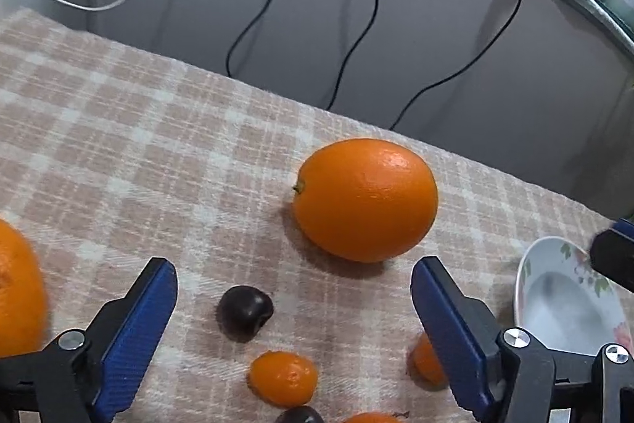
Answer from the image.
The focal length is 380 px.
Query: Tell me how wide the large orange at pixel (366, 195) is. (in mm) Number only.
Result: 72
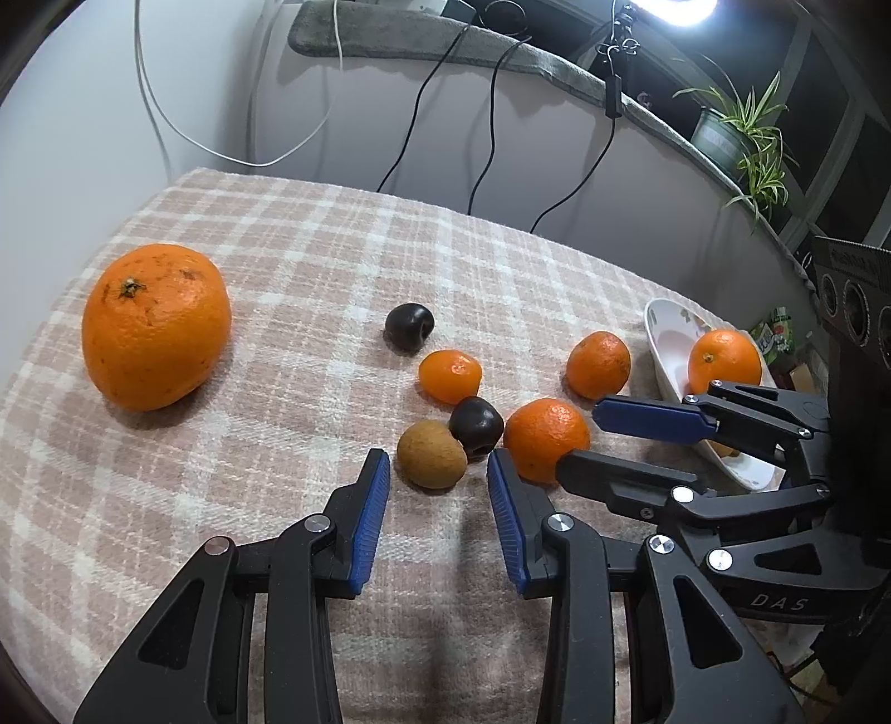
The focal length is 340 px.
Query: Tell me how wide the brown fruit at pixel (431, 458) is. (in mm) Number only.
Result: 23
